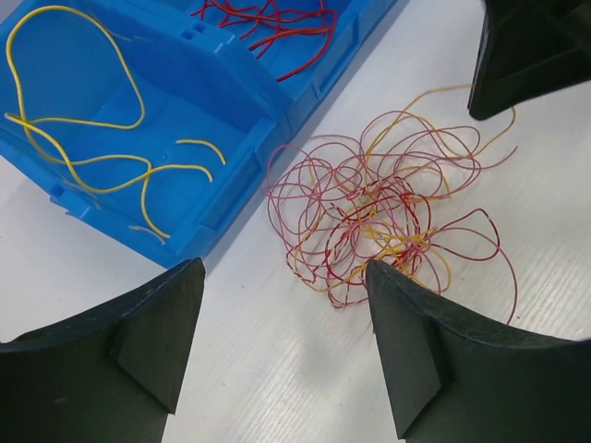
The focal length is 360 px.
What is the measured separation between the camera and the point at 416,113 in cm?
32.8

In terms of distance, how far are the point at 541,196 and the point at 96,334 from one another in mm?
318

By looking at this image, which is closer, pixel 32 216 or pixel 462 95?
pixel 462 95

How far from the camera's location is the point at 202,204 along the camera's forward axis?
0.27 metres

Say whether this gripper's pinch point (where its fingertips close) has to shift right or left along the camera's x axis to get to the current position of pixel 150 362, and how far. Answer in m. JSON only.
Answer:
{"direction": "left", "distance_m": 0.035}

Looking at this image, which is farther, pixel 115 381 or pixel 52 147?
pixel 52 147

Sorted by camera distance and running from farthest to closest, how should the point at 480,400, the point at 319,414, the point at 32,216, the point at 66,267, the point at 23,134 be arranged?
the point at 32,216 → the point at 66,267 → the point at 23,134 → the point at 319,414 → the point at 480,400

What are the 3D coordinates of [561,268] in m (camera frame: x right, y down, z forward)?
(0.195, 0.031, 0.264)

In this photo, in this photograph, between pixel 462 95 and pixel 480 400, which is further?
pixel 462 95

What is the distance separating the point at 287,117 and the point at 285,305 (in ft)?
0.50

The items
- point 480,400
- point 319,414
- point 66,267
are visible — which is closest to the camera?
point 480,400

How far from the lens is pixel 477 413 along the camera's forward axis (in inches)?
2.51

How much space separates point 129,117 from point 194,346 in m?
0.25

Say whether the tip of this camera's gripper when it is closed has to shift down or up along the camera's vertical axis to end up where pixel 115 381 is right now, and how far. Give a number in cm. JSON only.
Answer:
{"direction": "down", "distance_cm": 1.9}

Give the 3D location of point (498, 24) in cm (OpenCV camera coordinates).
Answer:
(10.2, -10.3, 18.2)

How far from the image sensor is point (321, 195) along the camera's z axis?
1.048 ft

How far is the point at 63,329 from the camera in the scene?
7.8 cm

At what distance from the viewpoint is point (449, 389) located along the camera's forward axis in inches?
2.84

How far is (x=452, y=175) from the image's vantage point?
0.30 meters

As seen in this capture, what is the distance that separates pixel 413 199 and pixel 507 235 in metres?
0.08

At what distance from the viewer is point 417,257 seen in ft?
0.94

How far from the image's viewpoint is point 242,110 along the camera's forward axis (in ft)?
0.99

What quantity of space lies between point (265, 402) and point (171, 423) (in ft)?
0.25

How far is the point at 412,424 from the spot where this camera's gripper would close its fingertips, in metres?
0.07

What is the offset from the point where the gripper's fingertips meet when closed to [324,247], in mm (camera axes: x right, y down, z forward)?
(28, 1, 153)

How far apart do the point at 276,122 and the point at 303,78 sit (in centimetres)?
4.6

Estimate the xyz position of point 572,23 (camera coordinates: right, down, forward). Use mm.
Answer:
(130, -96, 169)
